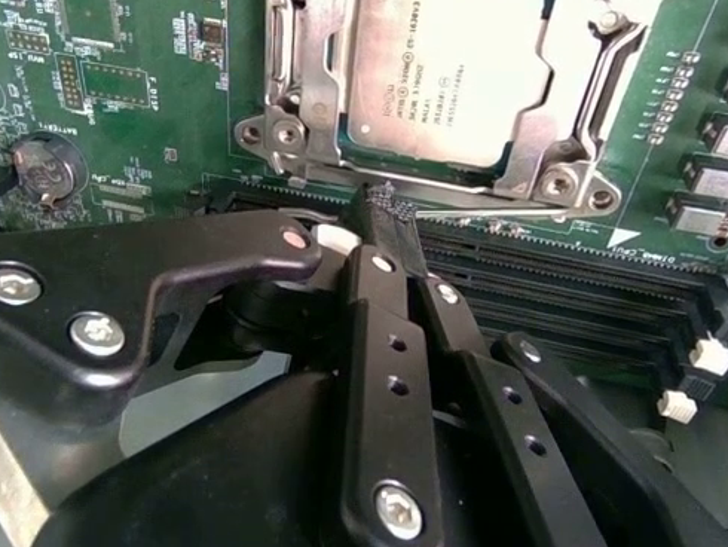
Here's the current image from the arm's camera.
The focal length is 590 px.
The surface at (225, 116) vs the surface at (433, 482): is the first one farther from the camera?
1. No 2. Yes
2.
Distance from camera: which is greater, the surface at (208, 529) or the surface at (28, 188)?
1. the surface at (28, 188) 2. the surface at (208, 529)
1.
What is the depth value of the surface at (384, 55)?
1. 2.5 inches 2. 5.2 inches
2.
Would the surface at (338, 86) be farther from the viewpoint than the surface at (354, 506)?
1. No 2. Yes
2.
